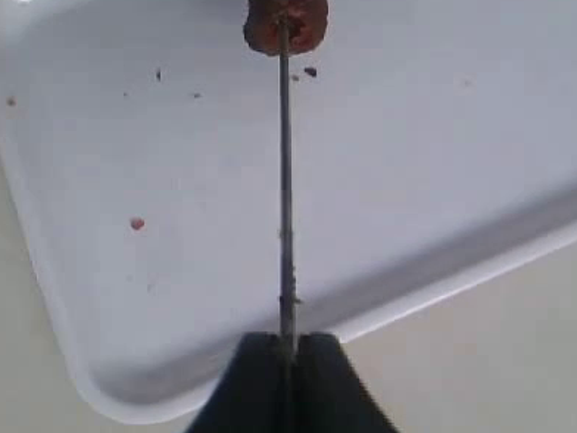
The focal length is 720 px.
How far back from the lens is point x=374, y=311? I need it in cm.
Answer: About 25.3 cm.
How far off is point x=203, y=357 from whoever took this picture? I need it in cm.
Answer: About 26.2 cm.
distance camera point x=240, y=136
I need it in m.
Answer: About 0.283 m.
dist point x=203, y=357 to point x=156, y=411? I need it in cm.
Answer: About 2.4 cm.
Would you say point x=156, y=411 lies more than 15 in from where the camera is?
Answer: No.
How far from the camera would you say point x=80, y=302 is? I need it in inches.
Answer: About 10.7 in.
